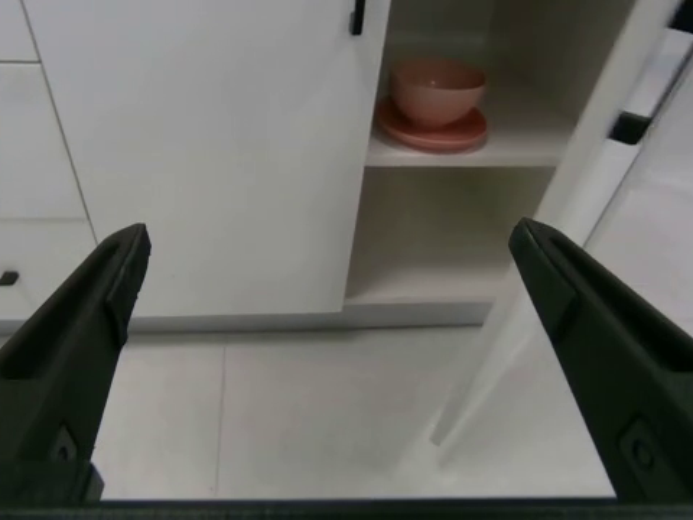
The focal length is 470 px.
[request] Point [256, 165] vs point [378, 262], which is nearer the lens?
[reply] point [256, 165]
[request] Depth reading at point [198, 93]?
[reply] 0.56 m
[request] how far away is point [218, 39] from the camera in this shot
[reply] 0.53 m
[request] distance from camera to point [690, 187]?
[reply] 1.52 m
